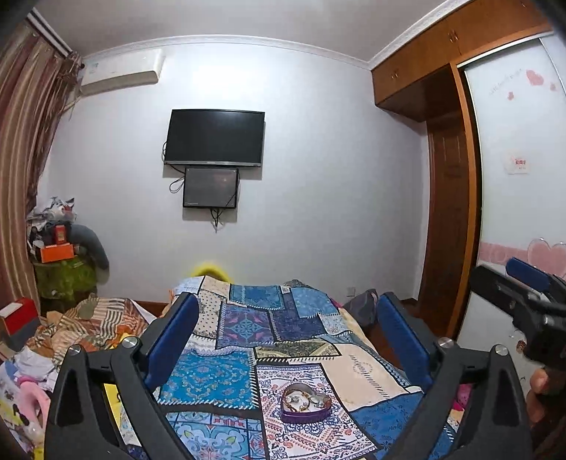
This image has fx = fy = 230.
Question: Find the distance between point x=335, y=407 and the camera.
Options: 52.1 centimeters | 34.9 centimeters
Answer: 34.9 centimeters

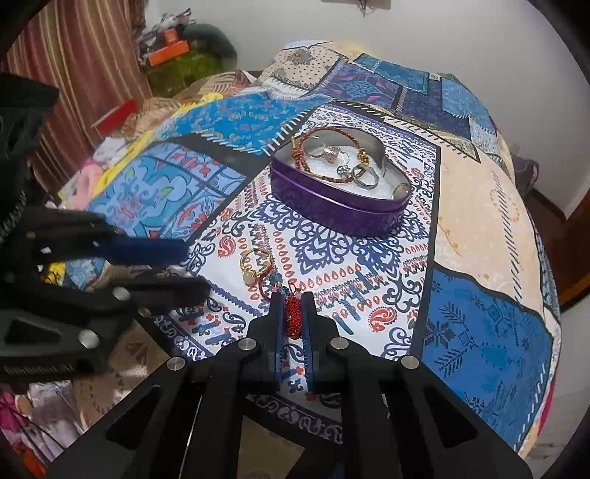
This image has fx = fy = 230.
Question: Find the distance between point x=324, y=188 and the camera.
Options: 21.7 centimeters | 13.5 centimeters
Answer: 13.5 centimeters

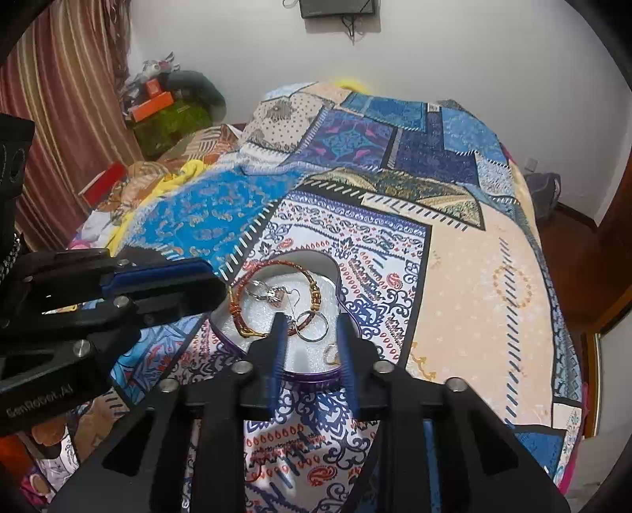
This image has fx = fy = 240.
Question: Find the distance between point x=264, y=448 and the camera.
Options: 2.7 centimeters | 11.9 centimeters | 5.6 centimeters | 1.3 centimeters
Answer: 11.9 centimeters

